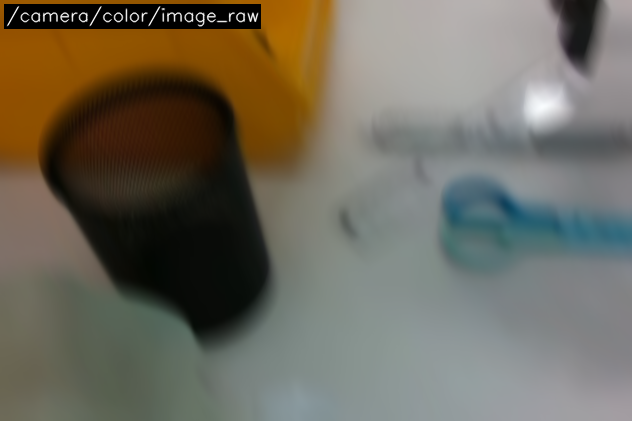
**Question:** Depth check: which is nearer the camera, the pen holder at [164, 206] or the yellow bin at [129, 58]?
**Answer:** The pen holder is closest.

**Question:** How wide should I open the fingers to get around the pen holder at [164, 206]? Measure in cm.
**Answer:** 7.5 cm, roughly.

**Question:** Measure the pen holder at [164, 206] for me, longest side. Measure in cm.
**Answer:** 12.7 cm or so.

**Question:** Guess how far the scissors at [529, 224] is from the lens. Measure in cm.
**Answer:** It's about 34.5 cm away.

